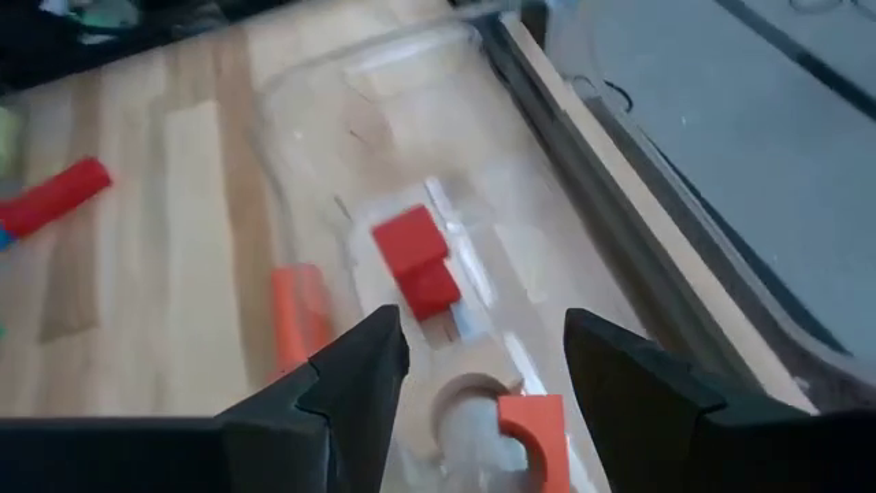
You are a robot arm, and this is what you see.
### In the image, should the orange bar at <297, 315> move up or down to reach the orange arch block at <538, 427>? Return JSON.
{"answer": "down"}

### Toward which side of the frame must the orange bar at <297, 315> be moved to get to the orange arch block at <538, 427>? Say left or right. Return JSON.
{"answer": "right"}

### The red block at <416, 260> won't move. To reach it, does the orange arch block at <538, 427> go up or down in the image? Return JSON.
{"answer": "up"}

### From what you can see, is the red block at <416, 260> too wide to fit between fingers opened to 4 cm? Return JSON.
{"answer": false}

